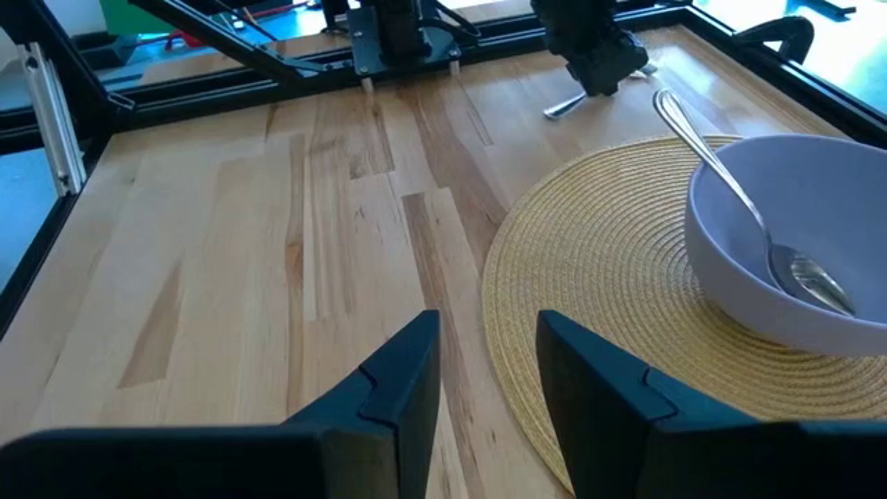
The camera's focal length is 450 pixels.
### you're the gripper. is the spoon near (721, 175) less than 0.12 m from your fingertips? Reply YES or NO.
NO

